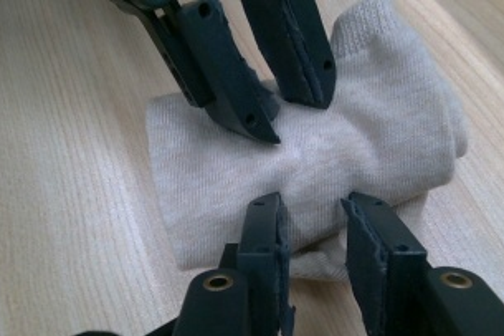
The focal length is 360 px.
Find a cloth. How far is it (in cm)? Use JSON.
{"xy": [377, 146], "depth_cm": 9.7}
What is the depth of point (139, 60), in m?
0.149
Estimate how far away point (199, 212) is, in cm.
9.6
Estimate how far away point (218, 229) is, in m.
0.091
